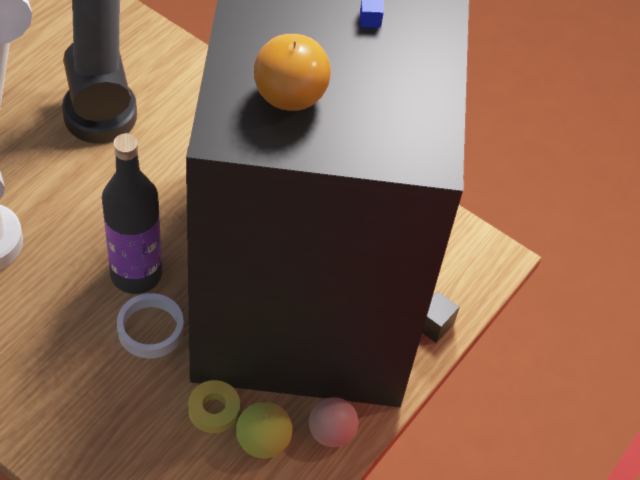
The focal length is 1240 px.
Looking through the camera, the block seen at column 371, row 13 is about 1.42 metres away.
Looking through the camera, pixel column 378, row 362 is about 1.63 metres away.
Looking through the camera, pixel column 294, row 372 is about 1.67 metres away.
Looking through the camera, pixel column 152, row 278 is about 1.79 metres away.
Looking through the camera, pixel column 401, row 360 is about 1.62 metres away.
Looking through the camera, pixel column 454, row 320 is about 1.80 metres away.
The actual distance between pixel column 378, row 362 and the block seen at column 371, row 13 is close to 0.47 metres.
